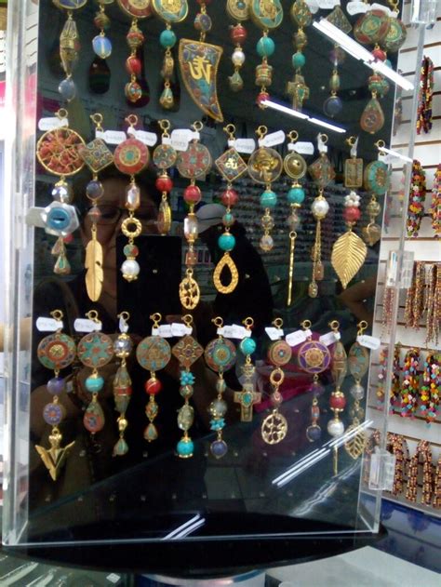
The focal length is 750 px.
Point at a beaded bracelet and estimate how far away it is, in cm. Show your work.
Position in the image: (416, 199)
Opposite edges: (413, 236), (419, 161)
Size in pixels = √((419 − 413)² + (236 − 161)²) = 75 px
True size ≈ 7.5 cm
Distance from the camera = focal length × true size ÷ size in pixels = 750 × 7.5 ÷ 75 = 75.0 cm
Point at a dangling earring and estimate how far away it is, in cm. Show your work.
Position in the image: (95, 193)
Opposite edges: (93, 300), (97, 113)
Size in pixels = √((97 − 93)² + (300 − 113)²) = 187 px
True size ≈ 12.9 cm
Distance from the camera = focal length × true size ÷ size in pixels = 750 × 12.9 ÷ 187 = 51.7 cm
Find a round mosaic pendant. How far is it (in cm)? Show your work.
Position in the image: (60, 152)
Opposite edges: (49, 130), (72, 174)
Size in pixels = √((72 − 49)² + (174 − 130)²) = 50 px
True size ≈ 3.3 cm
Distance from the camera = focal length × true size ÷ size in pixels = 750 × 3.3 ÷ 50 = 49.5 cm
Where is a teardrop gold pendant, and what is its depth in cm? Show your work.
Position in the image: (233, 273)
Opposite edges: (225, 292), (227, 253)
Size in pixels = √((227 − 225)² + (292 − 253)²) = 39 px
True size ≈ 2.9 cm
Distance from the camera = focal length × true size ÷ size in pixels = 750 × 2.9 ÷ 39 = 55.8 cm
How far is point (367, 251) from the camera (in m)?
0.570
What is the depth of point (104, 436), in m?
0.543
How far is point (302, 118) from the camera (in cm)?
55.6
